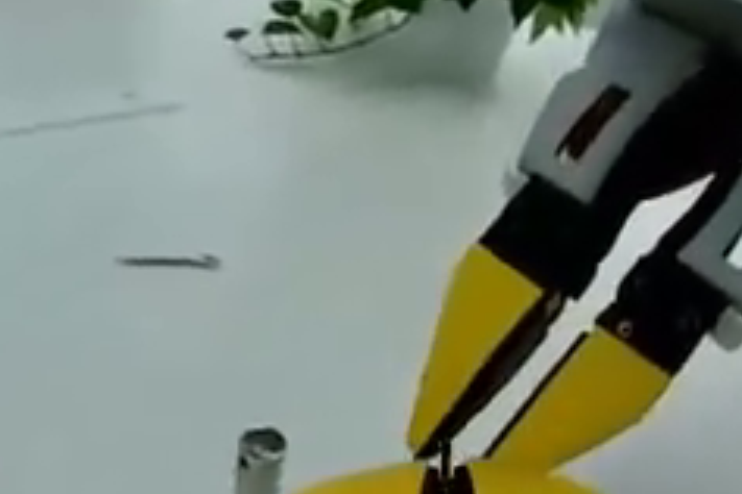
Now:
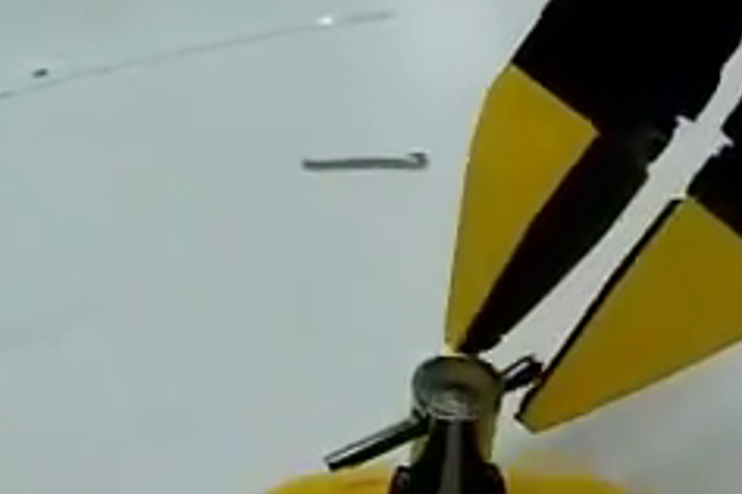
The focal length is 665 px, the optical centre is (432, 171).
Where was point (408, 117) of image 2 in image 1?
[199, 219]
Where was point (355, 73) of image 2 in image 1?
[156, 171]
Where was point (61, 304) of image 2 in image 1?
out of view
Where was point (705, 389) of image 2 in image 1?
hidden
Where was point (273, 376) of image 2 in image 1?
[124, 433]
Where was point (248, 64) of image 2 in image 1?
[67, 153]
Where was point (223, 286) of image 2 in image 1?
[76, 363]
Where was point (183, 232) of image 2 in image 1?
[37, 316]
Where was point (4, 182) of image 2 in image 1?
out of view
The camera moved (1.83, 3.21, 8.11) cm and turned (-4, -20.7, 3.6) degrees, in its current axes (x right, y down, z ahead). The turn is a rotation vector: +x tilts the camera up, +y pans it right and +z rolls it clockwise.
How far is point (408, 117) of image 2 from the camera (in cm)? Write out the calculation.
Match in image 1: (199, 219)
Lens distortion: too large to triangulate
Depth by eye ≈ 32.5 cm
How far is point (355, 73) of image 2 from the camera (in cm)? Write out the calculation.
Match in image 1: (156, 171)
Lens distortion: too large to triangulate
Depth by eye ≈ 37.4 cm
